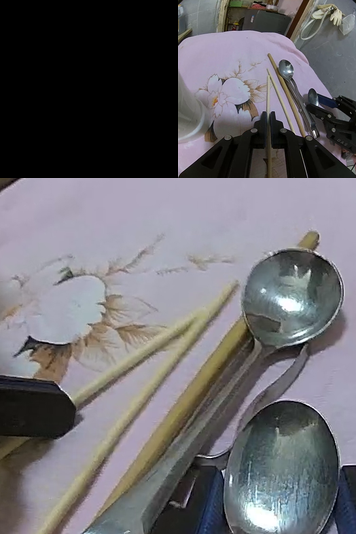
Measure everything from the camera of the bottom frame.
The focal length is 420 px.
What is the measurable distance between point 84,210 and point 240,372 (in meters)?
0.210

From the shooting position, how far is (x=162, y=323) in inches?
7.83

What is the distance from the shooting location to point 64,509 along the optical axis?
0.448 ft

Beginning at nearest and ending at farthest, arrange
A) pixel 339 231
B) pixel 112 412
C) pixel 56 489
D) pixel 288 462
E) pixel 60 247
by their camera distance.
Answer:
pixel 288 462
pixel 56 489
pixel 112 412
pixel 339 231
pixel 60 247

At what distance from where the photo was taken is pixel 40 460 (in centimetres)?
15.5

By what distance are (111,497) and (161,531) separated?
4.6 centimetres

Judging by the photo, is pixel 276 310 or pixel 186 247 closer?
pixel 276 310

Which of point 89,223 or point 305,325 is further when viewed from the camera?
point 89,223

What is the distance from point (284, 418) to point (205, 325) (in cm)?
8.3

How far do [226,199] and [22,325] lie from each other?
0.160m

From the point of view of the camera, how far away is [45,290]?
234 millimetres

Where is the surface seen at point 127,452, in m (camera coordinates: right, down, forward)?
(-0.019, 0.035, 0.151)

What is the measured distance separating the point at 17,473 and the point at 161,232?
16.9 cm

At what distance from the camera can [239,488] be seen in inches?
4.49

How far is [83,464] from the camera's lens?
0.150 metres

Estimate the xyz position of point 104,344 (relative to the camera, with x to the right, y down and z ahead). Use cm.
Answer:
(-3.5, -0.5, 19.5)

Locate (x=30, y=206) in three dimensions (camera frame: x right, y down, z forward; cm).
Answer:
(-13.6, -13.0, 33.8)

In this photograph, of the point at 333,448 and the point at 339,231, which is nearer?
the point at 333,448

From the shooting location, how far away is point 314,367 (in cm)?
16.2

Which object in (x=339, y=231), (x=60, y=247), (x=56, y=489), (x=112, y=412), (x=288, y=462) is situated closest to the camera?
(x=288, y=462)

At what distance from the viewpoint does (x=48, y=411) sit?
0.157m

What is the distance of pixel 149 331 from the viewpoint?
0.646 ft

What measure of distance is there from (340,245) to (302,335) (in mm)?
89
